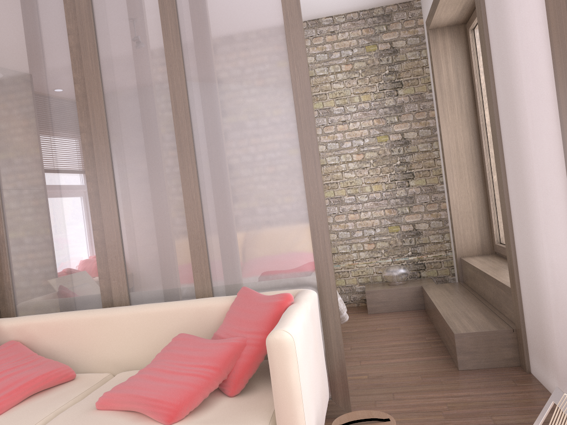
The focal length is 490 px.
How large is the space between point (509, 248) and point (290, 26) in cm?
186

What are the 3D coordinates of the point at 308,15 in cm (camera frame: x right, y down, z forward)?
(27, -215, 536)

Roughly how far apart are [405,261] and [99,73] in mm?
3720

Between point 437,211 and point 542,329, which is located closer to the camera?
point 542,329

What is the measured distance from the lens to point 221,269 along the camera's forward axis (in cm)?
279

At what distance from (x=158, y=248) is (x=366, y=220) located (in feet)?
9.96

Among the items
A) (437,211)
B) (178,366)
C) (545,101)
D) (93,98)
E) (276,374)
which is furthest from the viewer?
(437,211)

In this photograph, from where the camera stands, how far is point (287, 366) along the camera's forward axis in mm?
1666

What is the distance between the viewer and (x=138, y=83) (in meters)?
2.89

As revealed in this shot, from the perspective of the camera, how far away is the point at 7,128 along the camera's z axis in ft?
10.1

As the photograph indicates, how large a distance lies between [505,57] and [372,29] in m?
2.91

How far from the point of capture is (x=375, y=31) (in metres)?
5.37

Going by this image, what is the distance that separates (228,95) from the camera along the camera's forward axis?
9.04 feet

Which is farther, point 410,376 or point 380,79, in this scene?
point 380,79

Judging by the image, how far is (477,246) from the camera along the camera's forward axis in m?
4.84

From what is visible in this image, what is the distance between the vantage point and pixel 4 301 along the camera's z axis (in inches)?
122

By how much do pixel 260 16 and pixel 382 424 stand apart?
6.99ft

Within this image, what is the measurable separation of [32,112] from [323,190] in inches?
74.2

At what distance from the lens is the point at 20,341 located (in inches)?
107

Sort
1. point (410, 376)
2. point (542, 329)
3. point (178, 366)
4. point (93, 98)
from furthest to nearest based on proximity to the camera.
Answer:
point (410, 376) → point (93, 98) → point (542, 329) → point (178, 366)

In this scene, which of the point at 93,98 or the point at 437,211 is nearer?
the point at 93,98

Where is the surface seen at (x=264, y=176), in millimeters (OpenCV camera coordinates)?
(-103, -202, 2733)

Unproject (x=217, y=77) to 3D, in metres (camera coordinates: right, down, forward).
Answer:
(-0.37, -0.76, 2.76)
